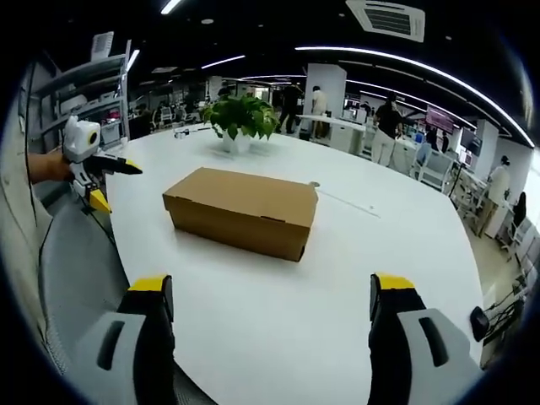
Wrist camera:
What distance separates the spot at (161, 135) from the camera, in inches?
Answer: Depth: 52 inches.
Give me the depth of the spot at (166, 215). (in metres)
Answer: About 0.41 metres from the camera.
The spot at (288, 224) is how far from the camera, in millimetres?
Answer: Its depth is about 277 millimetres.
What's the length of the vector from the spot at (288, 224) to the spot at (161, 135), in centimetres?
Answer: Estimated: 158 centimetres.
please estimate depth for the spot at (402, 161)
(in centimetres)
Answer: 225 centimetres or so.
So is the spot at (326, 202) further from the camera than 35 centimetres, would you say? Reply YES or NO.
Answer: YES
